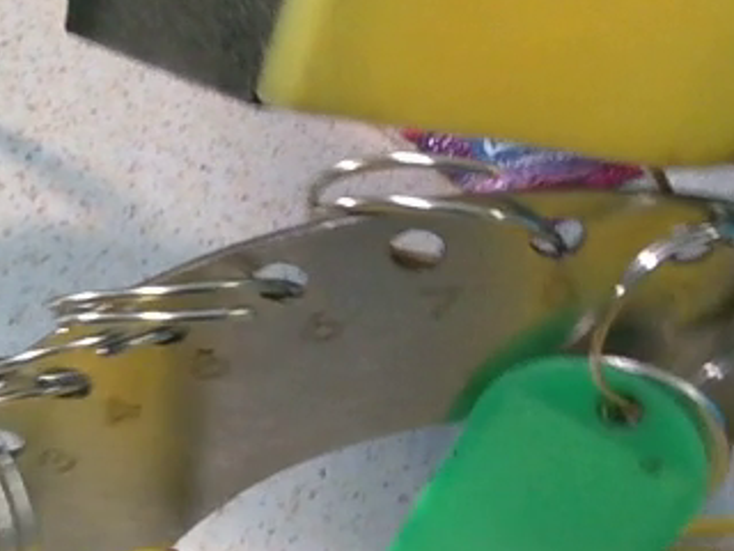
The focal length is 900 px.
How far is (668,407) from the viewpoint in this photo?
8.5cm

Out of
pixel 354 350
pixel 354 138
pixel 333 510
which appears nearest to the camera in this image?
pixel 354 350

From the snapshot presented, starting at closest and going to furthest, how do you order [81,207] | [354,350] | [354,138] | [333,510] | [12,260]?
[354,350] < [333,510] < [12,260] < [81,207] < [354,138]

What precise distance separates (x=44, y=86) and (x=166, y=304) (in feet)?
1.283

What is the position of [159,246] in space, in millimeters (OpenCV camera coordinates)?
(-85, -12, 375)

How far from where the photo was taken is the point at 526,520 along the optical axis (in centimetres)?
9.1

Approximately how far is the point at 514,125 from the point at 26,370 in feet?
0.174

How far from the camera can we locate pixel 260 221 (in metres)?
0.401

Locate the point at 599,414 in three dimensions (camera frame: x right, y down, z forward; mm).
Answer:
(23, 13, 86)

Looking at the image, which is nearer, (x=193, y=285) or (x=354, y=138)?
(x=193, y=285)

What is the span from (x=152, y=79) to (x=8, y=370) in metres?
0.397

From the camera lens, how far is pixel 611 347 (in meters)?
0.085

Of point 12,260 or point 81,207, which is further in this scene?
point 81,207

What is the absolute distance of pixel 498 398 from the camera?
0.088 m

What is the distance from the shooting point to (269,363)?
89 millimetres

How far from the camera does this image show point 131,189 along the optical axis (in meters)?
0.398

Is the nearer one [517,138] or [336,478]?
[517,138]

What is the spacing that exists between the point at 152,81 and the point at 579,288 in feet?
1.352

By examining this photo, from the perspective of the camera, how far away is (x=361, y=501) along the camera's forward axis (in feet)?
1.004

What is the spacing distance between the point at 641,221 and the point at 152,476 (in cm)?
5.5

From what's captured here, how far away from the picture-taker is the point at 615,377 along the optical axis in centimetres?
8.5

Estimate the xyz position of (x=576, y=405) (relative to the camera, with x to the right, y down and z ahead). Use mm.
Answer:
(20, 13, 86)

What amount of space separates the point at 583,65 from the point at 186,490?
60 millimetres
